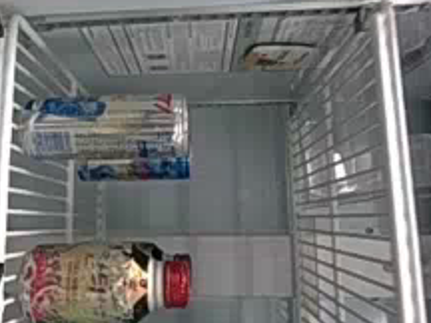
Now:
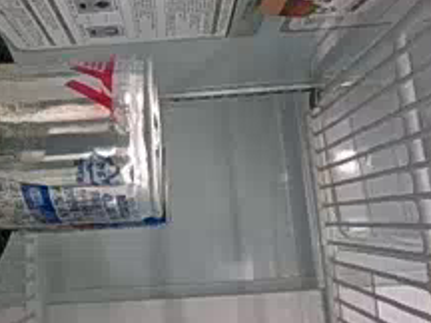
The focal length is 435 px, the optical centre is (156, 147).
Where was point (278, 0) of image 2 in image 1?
[254, 59]
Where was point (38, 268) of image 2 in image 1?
[105, 211]
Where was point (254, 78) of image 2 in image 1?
[251, 94]
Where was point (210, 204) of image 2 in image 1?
[220, 176]
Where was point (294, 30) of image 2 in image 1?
[270, 70]
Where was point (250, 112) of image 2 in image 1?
[251, 115]
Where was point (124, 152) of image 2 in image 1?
[173, 129]
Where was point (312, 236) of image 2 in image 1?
[288, 200]
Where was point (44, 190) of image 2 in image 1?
[143, 144]
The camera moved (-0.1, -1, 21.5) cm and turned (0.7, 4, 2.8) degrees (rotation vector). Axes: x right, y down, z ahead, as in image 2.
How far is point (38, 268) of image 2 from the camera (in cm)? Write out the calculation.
Match in image 1: (105, 211)
Lens distortion: small
With the camera's turn undone = (105, 211) rotated by (-0.7, -4, -2.8) degrees = (77, 220)
Disparity in y = 220 − 268 = -48 px
Pixels from centre = 220 − 147 = 73 px
Depth = (focal length × move down − pixels from centre × move ahead) ÷ disparity = (435 × (-1) − 73 × 21.5) ÷ (-48) = (-435 − 1569.5) ÷ (-48) = -2004.5 ÷ (-48) = 41.8 cm
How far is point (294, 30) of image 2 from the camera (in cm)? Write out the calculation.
Match in image 1: (270, 70)
Lens distortion: small
With the camera's turn undone = (270, 70) rotated by (-0.7, -4, -2.8) degrees = (234, 72)
Disparity in x = 234 − 294 = -60 px
Pixels from centre = 234 − 156 = 78 px
Depth = (focal length × move right − pixels from centre × move ahead) ÷ disparity = (435 × (-0.1) − 78 × 21.5) ÷ (-60) = (-43.5 − 1677) ÷ (-60) = -1720.5 ÷ (-60) = 28.7 cm
